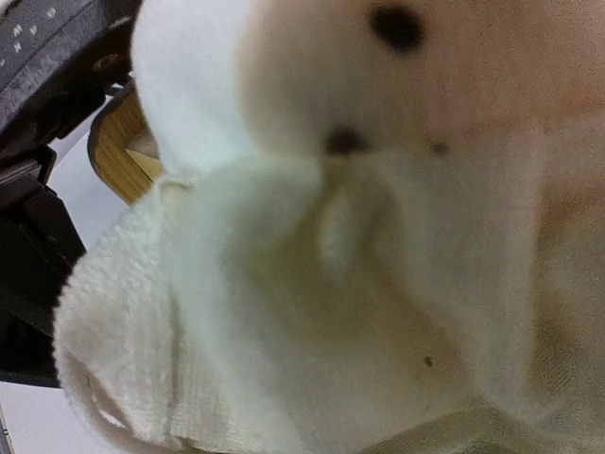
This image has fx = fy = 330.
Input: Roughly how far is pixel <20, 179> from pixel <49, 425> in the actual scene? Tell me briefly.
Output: Estimated: 17.9 cm.
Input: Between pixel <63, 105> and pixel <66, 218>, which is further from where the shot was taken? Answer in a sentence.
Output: I think pixel <66, 218>.
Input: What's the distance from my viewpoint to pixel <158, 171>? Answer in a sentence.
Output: It's 8.0 cm away.
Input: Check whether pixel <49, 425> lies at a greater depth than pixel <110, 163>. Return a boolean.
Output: True
